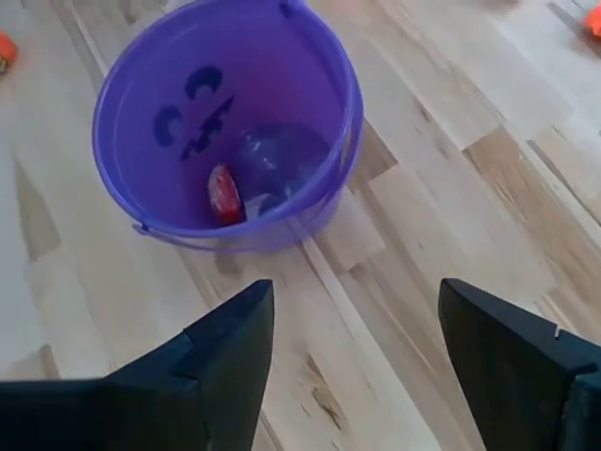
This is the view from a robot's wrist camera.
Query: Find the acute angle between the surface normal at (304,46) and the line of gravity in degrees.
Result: Approx. 79 degrees
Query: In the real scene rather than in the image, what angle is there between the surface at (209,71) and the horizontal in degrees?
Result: Approx. 85 degrees
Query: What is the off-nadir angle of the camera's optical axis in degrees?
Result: Approx. 20 degrees
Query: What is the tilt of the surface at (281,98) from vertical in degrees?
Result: Approx. 11 degrees
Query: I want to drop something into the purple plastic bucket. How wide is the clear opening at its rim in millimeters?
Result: Approx. 138 millimetres
